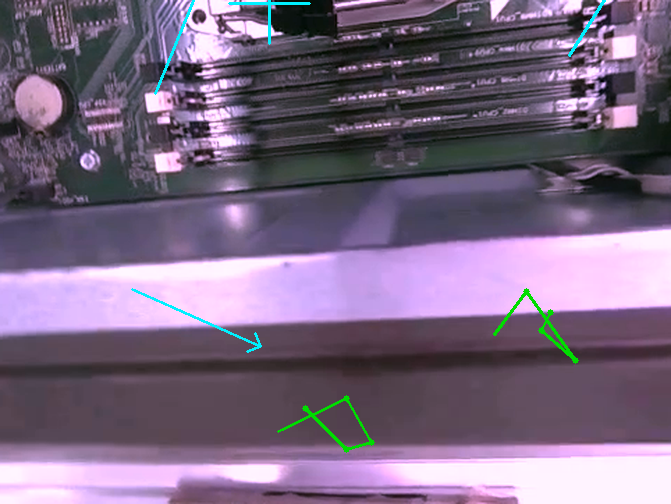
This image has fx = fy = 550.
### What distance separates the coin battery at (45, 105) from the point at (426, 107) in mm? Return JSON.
{"result_mm": 142}

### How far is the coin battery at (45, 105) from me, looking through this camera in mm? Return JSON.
{"result_mm": 205}

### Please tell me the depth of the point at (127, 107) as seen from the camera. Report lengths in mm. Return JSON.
{"result_mm": 206}

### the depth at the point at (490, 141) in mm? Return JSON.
{"result_mm": 188}

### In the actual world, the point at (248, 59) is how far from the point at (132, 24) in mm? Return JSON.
{"result_mm": 47}

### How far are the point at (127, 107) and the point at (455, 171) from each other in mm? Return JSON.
{"result_mm": 125}

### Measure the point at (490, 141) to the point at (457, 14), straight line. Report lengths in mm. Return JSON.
{"result_mm": 44}

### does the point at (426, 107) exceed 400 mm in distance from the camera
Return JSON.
{"result": false}

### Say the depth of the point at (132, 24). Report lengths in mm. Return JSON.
{"result_mm": 198}

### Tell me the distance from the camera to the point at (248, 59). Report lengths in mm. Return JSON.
{"result_mm": 193}

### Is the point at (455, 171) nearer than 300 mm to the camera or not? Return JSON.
{"result": true}

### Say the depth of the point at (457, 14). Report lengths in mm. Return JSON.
{"result_mm": 180}

